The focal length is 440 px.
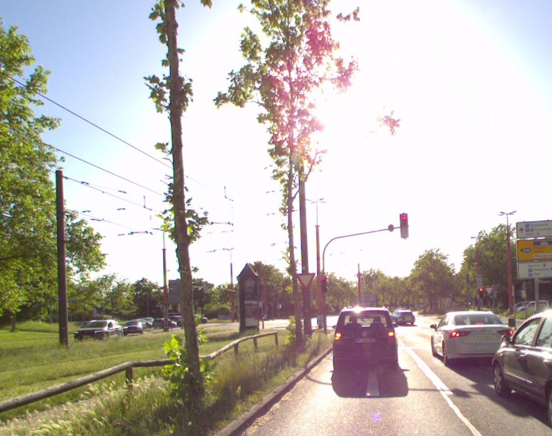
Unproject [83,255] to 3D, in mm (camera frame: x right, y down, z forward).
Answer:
(-13840, 3000, 36016)

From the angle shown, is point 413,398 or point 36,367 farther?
point 36,367

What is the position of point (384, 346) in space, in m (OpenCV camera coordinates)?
(2.72, 3.11, 10.47)

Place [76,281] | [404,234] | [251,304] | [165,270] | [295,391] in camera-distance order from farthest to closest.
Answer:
[165,270] → [76,281] → [251,304] → [404,234] → [295,391]

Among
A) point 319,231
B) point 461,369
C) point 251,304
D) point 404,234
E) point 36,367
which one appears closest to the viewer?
point 461,369

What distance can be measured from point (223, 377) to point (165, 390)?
1162 millimetres

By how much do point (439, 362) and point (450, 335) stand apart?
0.96 metres

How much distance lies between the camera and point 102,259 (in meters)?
36.2

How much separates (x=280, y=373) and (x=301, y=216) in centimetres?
961

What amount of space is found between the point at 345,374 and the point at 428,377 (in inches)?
81.8

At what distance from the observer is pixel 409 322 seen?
41537mm

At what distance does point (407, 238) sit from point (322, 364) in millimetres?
9617

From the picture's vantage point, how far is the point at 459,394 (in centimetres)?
681

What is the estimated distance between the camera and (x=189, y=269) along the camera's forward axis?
7.15 metres

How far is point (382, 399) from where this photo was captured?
6.86 m

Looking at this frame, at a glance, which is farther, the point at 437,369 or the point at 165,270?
the point at 165,270

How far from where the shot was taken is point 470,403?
20.1 feet

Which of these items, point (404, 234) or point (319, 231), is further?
point (319, 231)

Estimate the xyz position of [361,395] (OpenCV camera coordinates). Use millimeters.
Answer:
(1507, 3079, 7358)

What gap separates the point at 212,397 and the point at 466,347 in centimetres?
667

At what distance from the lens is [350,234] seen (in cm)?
2095

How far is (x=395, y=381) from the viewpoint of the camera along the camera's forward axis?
8.68m

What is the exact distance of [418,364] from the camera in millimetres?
11196
